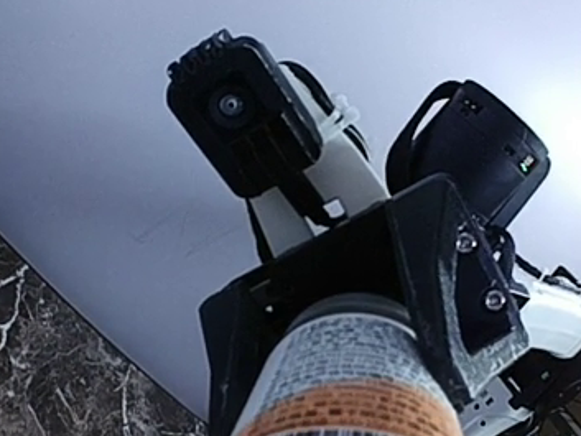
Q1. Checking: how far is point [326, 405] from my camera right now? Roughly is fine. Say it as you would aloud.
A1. nine centimetres

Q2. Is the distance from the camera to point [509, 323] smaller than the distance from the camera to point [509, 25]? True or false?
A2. true

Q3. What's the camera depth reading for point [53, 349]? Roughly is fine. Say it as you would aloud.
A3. fifty-five centimetres

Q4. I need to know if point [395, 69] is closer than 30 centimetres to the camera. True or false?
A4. false

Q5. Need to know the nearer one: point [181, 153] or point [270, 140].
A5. point [270, 140]

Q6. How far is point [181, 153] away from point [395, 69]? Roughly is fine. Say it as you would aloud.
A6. twenty-eight centimetres

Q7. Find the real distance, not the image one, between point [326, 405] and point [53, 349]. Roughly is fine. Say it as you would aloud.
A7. fifty-four centimetres

